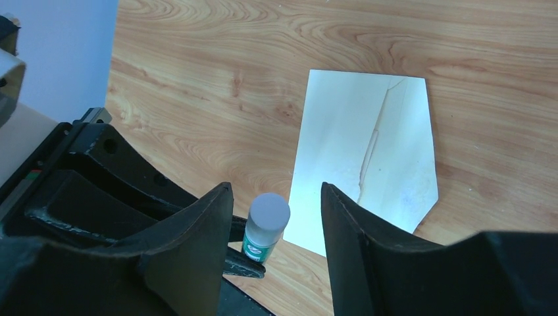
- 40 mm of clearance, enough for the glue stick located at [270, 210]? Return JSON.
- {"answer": true}
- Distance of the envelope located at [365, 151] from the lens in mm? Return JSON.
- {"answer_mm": 314}
